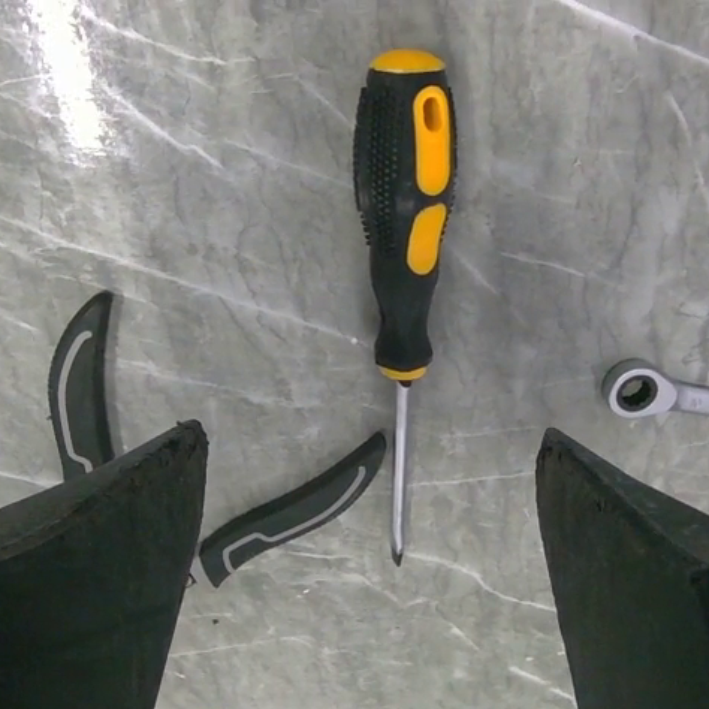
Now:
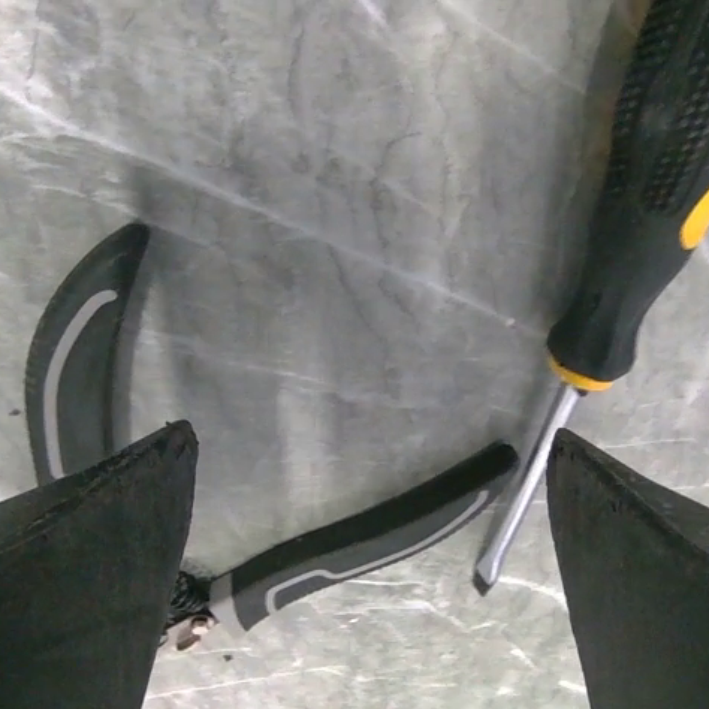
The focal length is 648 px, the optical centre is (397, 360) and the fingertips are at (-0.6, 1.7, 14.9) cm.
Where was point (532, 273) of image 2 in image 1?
[357, 305]
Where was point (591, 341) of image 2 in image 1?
[384, 343]
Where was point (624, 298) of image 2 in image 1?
[395, 311]
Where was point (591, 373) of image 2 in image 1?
[394, 366]
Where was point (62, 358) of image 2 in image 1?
[66, 376]
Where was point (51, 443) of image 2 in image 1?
[66, 433]
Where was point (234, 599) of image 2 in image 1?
[200, 558]
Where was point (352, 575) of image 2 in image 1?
[282, 539]
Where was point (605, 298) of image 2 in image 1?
[385, 313]
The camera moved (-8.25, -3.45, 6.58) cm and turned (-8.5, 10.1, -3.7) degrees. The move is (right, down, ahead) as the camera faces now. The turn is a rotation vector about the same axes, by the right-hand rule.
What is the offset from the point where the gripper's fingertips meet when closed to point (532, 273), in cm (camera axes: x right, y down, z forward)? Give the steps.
Match in image 1: (357, 305)
Lens distortion: small
With the camera's turn undone = (357, 305) rotated by (8.5, -10.1, 3.7) degrees = (244, 197)
Parallax in x = 244 - 532 = -288 px
Pixels from centre = 244 - 397 = -153 px
Depth = (focal length × move right - pixels from centre × move ahead) / parallax = (648 × (-8.25) - (-153) × 6.58) / (-288) = (-5346 - (-1006.74)) / (-288) = -4339.26 / (-288) = 15.1 cm
Right of the camera = (x - centre x) × depth / focal length = (532 - 397) × 15.1 / 648 = 3.1 cm
Down from the camera = (y - centre y) × depth / focal length = (273 - 360) × 15.1 / 648 = -2.0 cm
Offset = (right, down, depth) - fingertips = (3.1, -2.0, 15.1) - (-0.6, 1.7, 14.9) = (3.7, -3.7, 0.2) cm
Between the fingers? no
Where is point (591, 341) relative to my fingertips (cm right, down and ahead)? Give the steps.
Match in image 1: (384, 343)
Lens distortion: small
With the camera's turn undone = (384, 343) rotated by (8.5, -10.1, 3.7) degrees = (271, 240)
Parallax in x = 271 - 591 = -320 px
Pixels from centre = 271 - 397 = -126 px
Depth = (focal length × move right - pixels from centre × move ahead) / parallax = (648 × (-8.25) - (-126) × 6.58) / (-320) = (-5346 - (-829.08)) / (-320) = -4516.92 / (-320) = 14.1 cm
Right of the camera = (x - centre x) × depth / focal length = (591 - 397) × 14.1 / 648 = 4.2 cm
Down from the camera = (y - centre y) × depth / focal length = (341 - 360) × 14.1 / 648 = -0.4 cm
Offset = (right, down, depth) - fingertips = (4.2, -0.4, 14.1) - (-0.6, 1.7, 14.9) = (4.8, -2.1, -0.8) cm
Between the fingers? no
